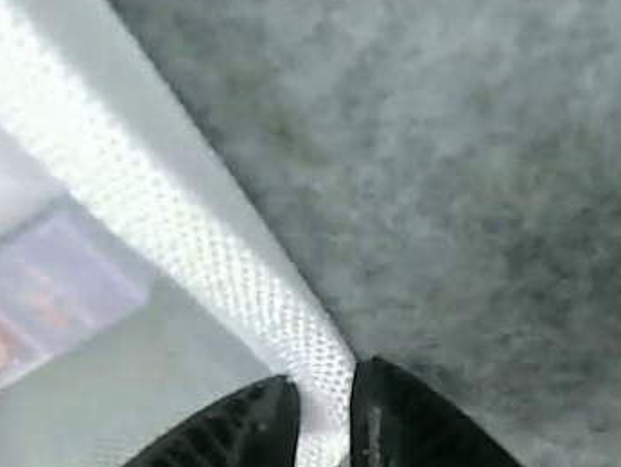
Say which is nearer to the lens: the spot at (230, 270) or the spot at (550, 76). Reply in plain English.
Going with the spot at (550, 76).

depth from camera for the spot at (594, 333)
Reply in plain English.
It's roughly 4.7 inches from the lens.

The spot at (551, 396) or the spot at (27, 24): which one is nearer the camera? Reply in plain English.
The spot at (27, 24) is nearer.

